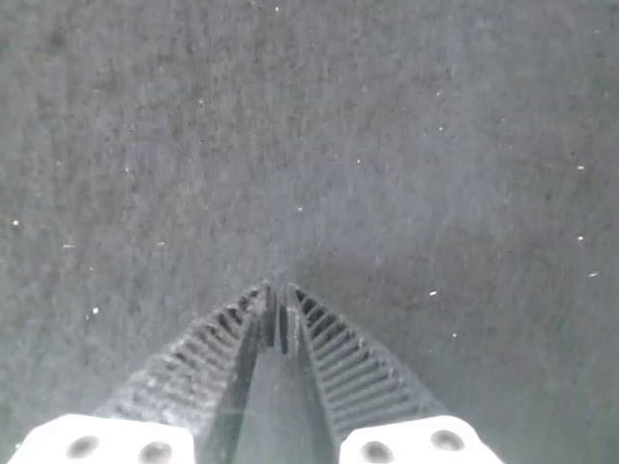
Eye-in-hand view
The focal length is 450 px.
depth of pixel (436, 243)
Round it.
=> 6 in
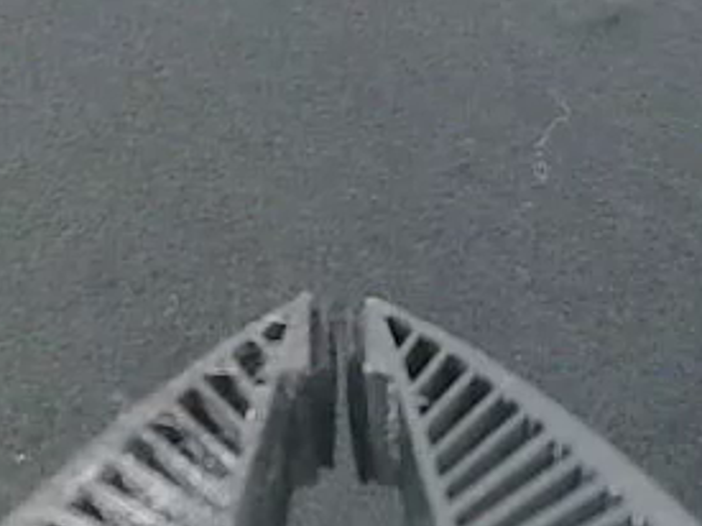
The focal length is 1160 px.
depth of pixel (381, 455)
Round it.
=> 5 in
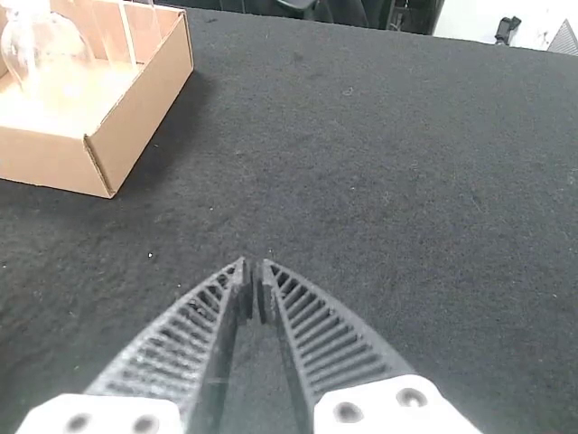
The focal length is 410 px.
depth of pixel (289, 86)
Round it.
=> 13 in
